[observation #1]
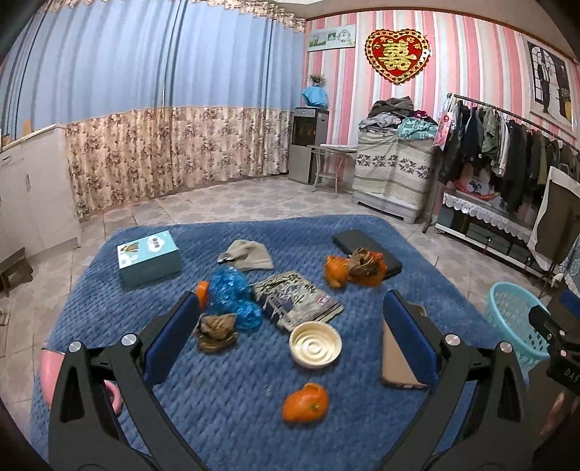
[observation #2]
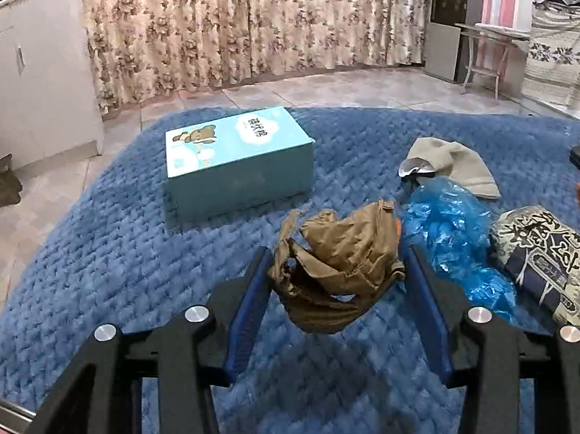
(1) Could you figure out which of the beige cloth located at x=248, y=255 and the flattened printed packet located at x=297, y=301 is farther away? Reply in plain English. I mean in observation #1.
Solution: The beige cloth is further away.
